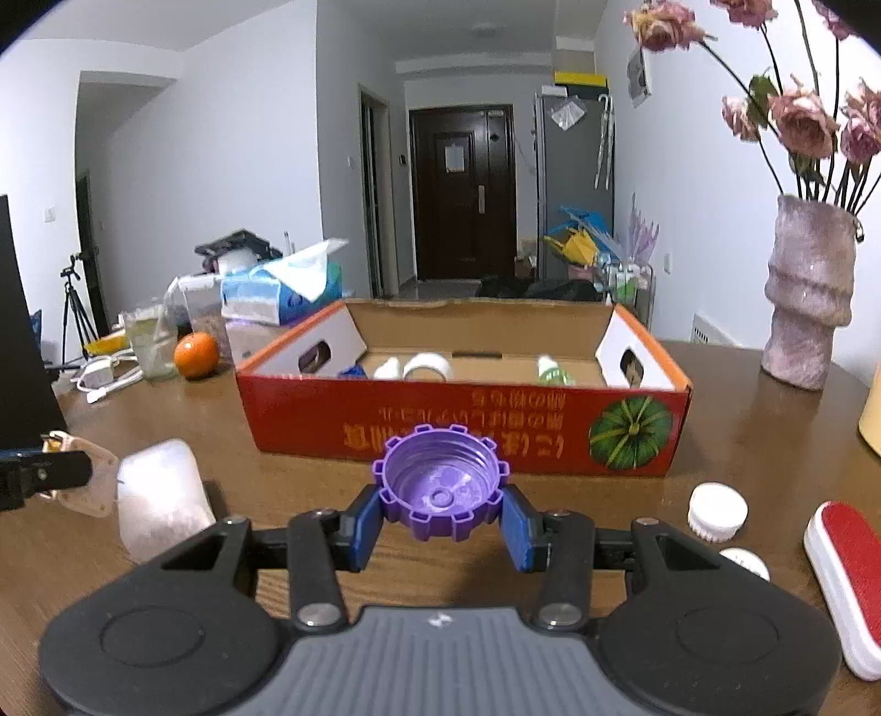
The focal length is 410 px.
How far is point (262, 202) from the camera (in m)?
2.463
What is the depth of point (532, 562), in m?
0.093
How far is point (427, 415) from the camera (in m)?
0.269
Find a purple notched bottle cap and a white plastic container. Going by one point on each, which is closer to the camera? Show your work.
Purple notched bottle cap: at (441, 485), depth ≈ 15.3 cm
White plastic container: at (160, 499), depth ≈ 20.0 cm
Depths: 15.3 < 20.0
Answer: purple notched bottle cap
